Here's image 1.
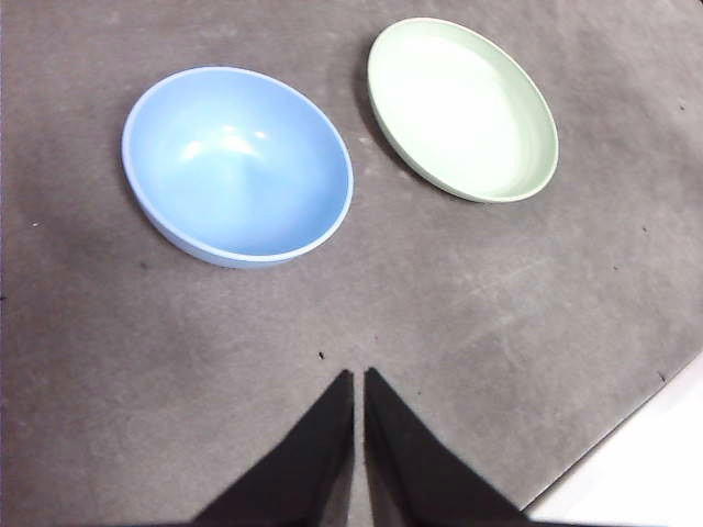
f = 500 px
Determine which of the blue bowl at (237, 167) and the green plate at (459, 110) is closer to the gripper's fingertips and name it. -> blue bowl
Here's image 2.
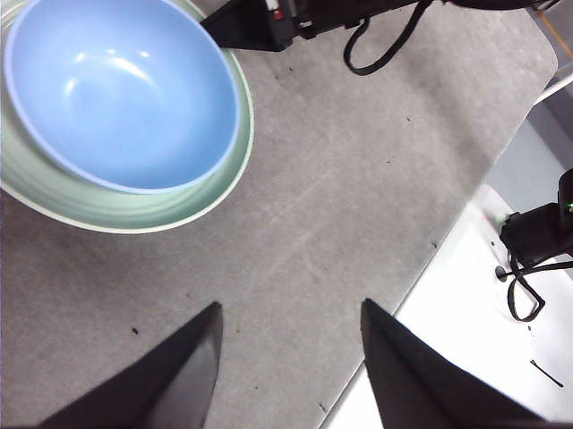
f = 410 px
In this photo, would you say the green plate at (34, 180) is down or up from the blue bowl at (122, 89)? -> down
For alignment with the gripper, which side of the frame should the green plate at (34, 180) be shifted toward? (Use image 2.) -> right
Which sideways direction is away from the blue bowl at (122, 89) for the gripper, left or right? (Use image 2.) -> right
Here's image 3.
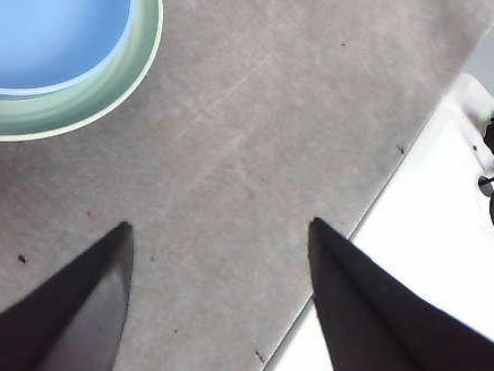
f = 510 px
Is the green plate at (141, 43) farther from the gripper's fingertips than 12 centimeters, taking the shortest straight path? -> yes
